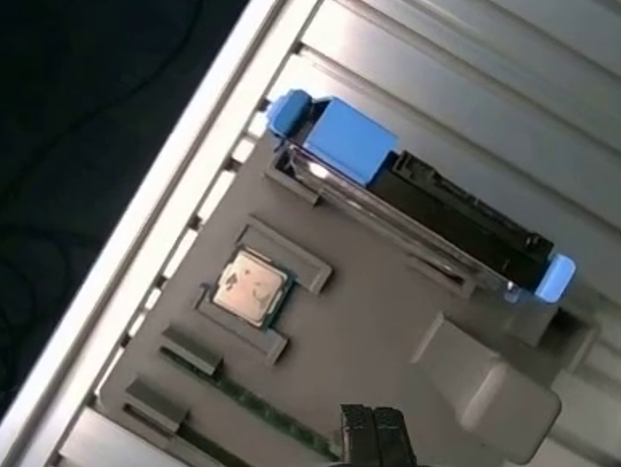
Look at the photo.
What is the distance between the camera and the spot at pixel column 200, row 284? (Unit: millimetres) Digits only.
Answer:
364
What is the distance between the camera and the spot at pixel column 29, row 132? (Unit: millimetres) Digits only.
Answer:
1196
What is the distance between the camera and the spot at pixel column 232, row 363? (Unit: millimetres) Digits only.
Answer:
370
What is the distance between the camera and the spot at pixel column 163, row 218? (Unit: millimetres) Digits only.
Answer:
376
What is the distance between the camera and the spot at pixel column 105, row 39? (Unit: millimetres) Digits only.
Answer:
1189
